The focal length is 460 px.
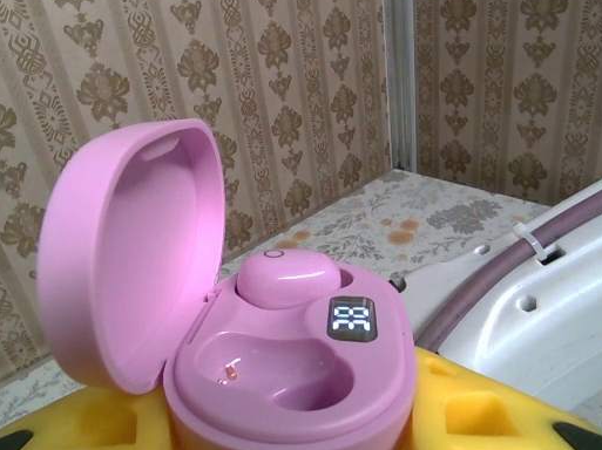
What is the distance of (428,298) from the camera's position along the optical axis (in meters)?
0.181

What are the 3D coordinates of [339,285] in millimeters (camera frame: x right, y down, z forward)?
(8, 12, 93)

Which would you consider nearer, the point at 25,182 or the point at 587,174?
the point at 25,182

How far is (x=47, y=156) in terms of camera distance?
21.40 inches

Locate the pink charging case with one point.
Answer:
(290, 408)

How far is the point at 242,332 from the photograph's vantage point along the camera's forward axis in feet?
0.260

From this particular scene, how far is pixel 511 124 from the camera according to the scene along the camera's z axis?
0.803 m

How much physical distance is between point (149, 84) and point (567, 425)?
62.8cm

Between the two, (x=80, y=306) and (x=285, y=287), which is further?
(x=285, y=287)

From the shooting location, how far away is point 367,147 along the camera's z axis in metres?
0.940

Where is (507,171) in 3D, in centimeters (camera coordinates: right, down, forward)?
(37.8, -9.9, 84.8)

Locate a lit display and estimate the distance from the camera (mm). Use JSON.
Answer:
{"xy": [351, 318], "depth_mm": 82}

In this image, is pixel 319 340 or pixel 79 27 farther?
pixel 79 27

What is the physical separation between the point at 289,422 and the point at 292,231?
725mm

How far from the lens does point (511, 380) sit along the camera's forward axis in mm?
158

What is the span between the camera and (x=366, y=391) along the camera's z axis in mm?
64

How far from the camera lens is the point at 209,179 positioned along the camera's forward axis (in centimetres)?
10.3

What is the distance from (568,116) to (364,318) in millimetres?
789

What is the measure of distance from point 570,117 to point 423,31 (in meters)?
0.303
